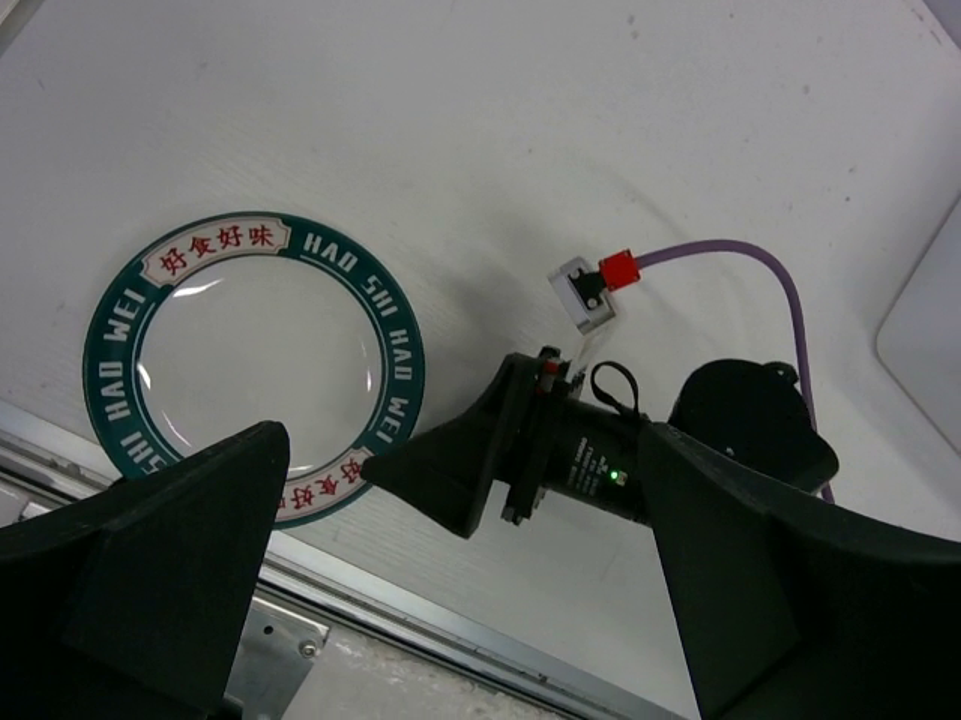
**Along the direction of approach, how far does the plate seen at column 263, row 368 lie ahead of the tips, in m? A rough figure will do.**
0.16 m

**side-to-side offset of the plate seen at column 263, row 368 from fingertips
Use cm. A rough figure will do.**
left by 14 cm

